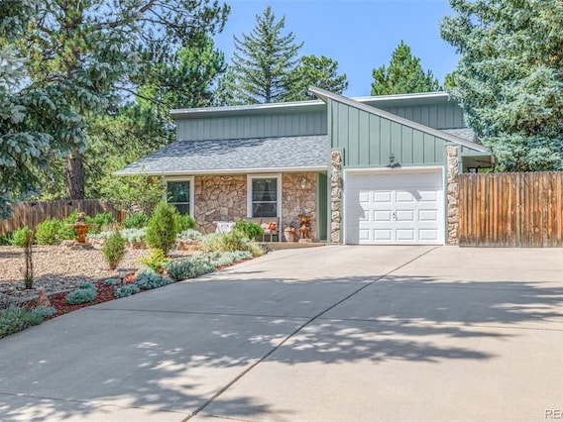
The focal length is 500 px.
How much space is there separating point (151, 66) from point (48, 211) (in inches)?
272

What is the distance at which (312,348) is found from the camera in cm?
428

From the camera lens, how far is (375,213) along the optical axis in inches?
561

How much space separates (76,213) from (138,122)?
544 cm

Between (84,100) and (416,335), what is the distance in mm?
4617

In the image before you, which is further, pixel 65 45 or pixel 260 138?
pixel 260 138

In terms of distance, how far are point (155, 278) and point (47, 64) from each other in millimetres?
11981

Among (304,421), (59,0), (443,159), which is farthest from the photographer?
(59,0)

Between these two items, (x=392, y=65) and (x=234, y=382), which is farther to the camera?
(x=392, y=65)

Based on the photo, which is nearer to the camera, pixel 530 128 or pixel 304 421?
pixel 304 421

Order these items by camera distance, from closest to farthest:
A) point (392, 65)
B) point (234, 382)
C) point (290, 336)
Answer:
point (234, 382)
point (290, 336)
point (392, 65)

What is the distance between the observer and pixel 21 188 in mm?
6107

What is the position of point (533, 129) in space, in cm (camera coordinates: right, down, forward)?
(727, -236, 1430)

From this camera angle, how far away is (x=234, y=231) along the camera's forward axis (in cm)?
1211

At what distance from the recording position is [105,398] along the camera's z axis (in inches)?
134

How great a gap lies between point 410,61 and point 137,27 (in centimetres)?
2570

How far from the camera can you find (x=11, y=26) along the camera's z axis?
21.0 feet

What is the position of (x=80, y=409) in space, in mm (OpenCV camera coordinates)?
(-1290, 1278, 3247)

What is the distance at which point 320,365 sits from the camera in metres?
3.86

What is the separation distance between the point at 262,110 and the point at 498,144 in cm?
815

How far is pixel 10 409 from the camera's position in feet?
10.8

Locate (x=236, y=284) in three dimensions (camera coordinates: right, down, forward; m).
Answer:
(-0.69, 1.12, 7.64)

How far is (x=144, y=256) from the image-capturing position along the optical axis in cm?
1139
